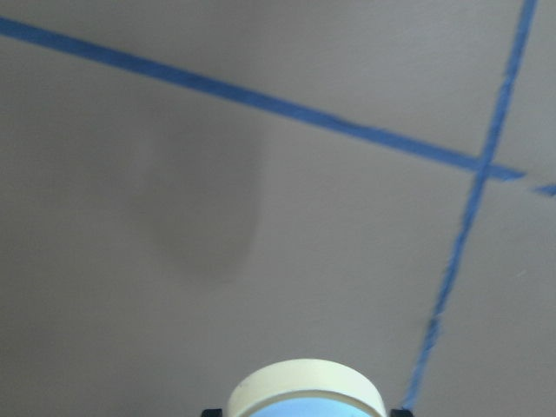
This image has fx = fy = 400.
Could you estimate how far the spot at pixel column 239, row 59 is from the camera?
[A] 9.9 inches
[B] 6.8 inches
[A] 9.9 inches
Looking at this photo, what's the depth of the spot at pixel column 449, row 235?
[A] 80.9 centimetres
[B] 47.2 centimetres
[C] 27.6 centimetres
[C] 27.6 centimetres
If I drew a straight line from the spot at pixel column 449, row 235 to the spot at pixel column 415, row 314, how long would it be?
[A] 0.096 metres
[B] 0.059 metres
[B] 0.059 metres
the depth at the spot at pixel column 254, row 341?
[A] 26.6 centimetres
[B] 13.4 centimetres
[A] 26.6 centimetres
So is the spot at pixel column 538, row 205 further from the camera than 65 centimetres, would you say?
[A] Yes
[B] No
[B] No
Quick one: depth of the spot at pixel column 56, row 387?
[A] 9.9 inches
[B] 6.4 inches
[A] 9.9 inches
